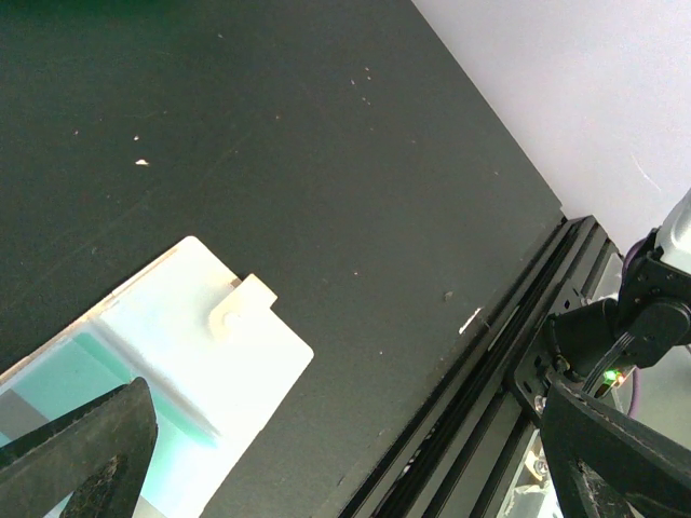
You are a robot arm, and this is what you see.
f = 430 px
**If I'm looking through this camera, how far away is the spot at 587,339 in mm?**
About 368 millimetres

**Find the depth of the spot at 354,233. Give it in mm.**
About 332 millimetres

**Report the depth value at the spot at 235,89. Give it in mm.**
About 326 millimetres

**Find the distance between the spot at 216,459 and the camera. Give it in mm.**
About 203 millimetres

**I'd like to know the distance between the spot at 216,459 and the spot at 235,89. Give it in mm.**
About 262 millimetres

**Distance of the spot at 120,349 from the lens in mm?**
About 199 millimetres

**Q: distance between the spot at 587,339 and the spot at 354,233 in mm?**
About 227 millimetres

